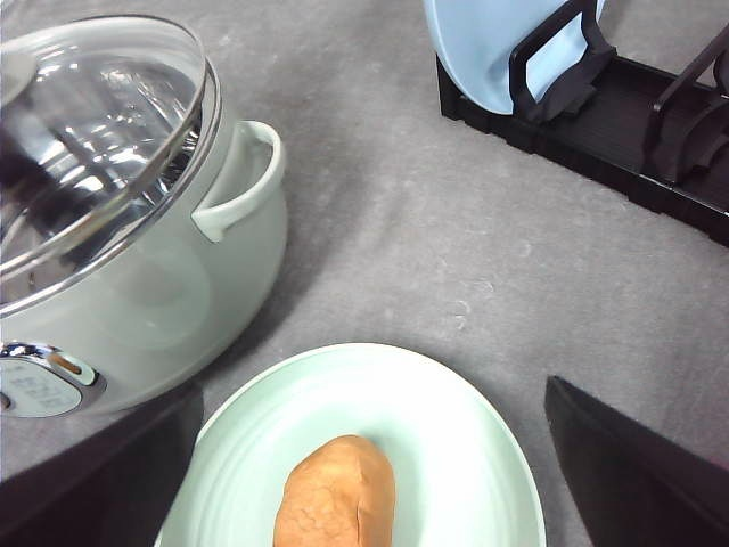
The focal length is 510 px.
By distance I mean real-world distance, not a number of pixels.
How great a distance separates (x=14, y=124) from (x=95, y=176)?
62 millimetres

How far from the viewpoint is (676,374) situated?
29.8 cm

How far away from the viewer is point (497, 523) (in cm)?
26.9

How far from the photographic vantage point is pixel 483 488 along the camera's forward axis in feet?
0.914

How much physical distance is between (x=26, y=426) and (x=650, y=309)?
0.424m

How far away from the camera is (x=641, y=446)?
9.2cm

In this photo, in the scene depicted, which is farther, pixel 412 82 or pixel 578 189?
pixel 412 82

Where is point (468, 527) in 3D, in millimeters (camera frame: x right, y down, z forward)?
(49, 134, 271)

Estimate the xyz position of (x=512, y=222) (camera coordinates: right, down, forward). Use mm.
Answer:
(101, -36, 378)

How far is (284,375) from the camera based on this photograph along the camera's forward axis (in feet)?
1.053

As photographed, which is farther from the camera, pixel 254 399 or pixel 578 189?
pixel 578 189

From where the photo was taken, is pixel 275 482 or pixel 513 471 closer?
pixel 513 471

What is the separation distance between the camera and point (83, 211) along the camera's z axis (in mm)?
407

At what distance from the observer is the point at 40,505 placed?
0.073 m

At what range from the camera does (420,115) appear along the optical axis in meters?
0.461

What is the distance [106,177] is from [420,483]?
33.1 cm

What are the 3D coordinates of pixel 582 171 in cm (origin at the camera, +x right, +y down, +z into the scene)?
(15.5, -7.5, 38.6)

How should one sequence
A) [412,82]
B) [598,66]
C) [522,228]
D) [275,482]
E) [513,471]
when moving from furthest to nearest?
[412,82] > [598,66] > [522,228] > [275,482] > [513,471]

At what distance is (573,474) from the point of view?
11.1 cm

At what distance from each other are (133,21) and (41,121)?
0.106 m

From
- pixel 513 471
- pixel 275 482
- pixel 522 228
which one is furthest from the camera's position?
pixel 522 228

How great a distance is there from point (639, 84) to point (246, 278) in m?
0.345

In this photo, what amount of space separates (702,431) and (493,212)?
190 millimetres
